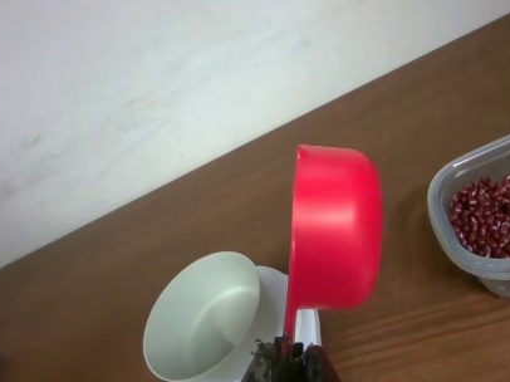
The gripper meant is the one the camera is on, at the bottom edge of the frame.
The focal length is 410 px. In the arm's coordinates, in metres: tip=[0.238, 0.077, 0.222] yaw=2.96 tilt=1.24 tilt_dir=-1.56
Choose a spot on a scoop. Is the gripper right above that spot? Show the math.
Scoop: at (336, 226)
Going straight down, the gripper lands: below the image
Gap right in the image ≈ 0.018 m
Gap up in the image ≈ 0.025 m
Image right, in the arm's axes = (cos(yaw), sin(yaw)) = (cos(2.96), sin(2.96)) = (-0.984, 0.181)
Image up, in the arm's axes = (-sin(yaw), cos(yaw)) = (-0.181, -0.984)
Move = gap right * image right + gap up * image up = 0.018 * (-0.984, 0.181) + 0.025 * (-0.181, -0.984) = (-0.022, -0.021) m
Target = tip + move = (0.238, 0.077) + (-0.022, -0.021) = (0.216, 0.056) m
Length of the move = sqrt((-0.022)^2 + (-0.021)^2) = 0.030 m
Lined up (within 0.02 m)? 0.030 >= 0.02, so no
